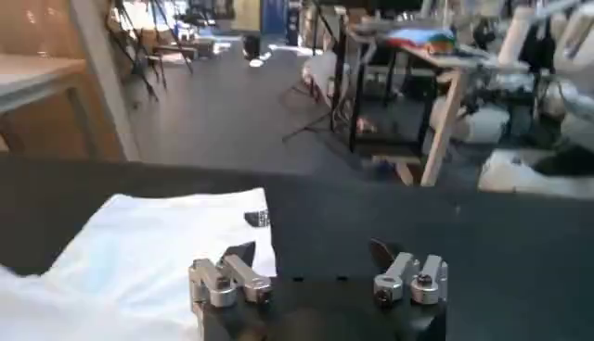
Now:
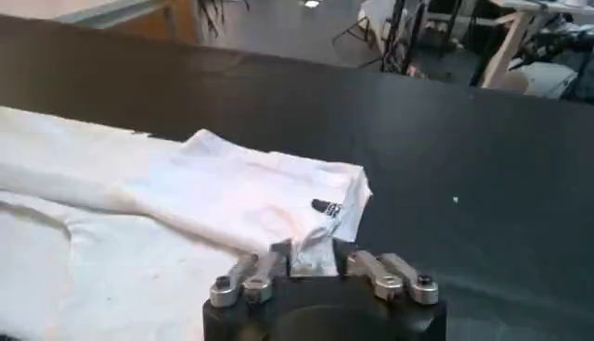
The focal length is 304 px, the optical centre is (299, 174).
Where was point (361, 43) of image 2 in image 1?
[307, 98]
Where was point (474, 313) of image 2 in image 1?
out of view
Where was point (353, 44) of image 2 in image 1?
[299, 102]
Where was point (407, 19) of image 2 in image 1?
[349, 76]
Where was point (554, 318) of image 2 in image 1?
out of view
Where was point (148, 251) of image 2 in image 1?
out of view
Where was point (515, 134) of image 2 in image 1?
[544, 287]
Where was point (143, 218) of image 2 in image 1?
out of view
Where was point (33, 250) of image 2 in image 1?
out of view
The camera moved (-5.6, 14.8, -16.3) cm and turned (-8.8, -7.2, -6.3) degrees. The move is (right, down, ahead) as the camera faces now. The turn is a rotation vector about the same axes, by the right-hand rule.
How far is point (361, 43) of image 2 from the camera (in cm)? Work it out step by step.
In image 1: (307, 98)
Lens distortion: small
Corrected for the turn = (307, 98) rotated by (8.8, 7.2, 6.3) degrees = (359, 48)
Disparity in y = 48 - 43 = 5 px, too small to triangulate
Depth ≈ 347.9 cm
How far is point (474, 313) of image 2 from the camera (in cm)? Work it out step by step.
In image 1: out of view, so can't triangulate
Depth ≈ 22.6 cm
